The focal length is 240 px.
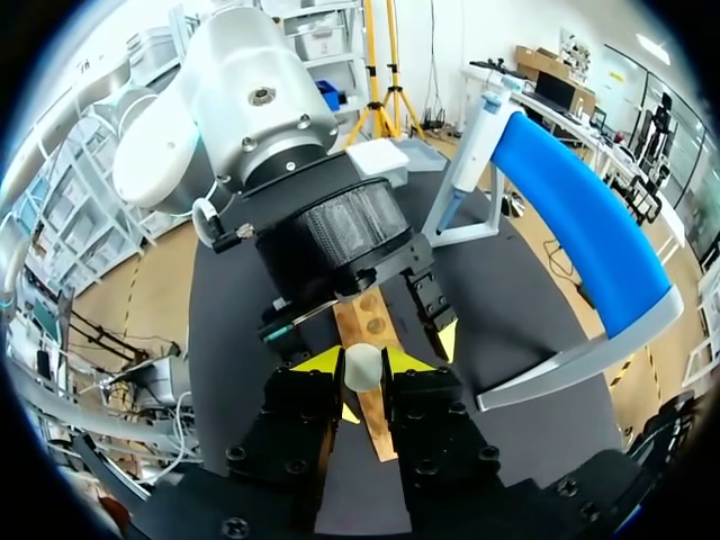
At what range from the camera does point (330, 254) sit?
7.7 cm

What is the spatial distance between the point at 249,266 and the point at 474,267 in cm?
42.0

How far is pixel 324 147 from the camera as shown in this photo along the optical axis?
0.146 metres

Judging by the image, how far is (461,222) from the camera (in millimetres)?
437

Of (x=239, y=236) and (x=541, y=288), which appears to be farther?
(x=541, y=288)

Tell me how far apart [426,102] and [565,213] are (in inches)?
101.32

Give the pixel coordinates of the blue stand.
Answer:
(574,225)

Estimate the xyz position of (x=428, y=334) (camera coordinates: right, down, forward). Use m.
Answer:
(0.054, 0.061, 0.188)

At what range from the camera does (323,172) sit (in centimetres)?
12.6

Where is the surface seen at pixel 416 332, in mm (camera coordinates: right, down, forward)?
(76, 102, 329)

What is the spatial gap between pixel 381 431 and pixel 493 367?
178 mm

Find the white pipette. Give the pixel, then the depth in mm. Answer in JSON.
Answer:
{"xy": [467, 158], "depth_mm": 222}

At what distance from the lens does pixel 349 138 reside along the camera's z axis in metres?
1.628

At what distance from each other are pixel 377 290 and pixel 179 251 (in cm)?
208.2

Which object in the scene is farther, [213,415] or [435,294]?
[213,415]

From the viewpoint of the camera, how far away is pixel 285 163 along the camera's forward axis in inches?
4.88

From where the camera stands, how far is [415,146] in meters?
0.580

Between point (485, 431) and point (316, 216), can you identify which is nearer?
point (316, 216)

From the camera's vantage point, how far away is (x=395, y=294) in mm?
368
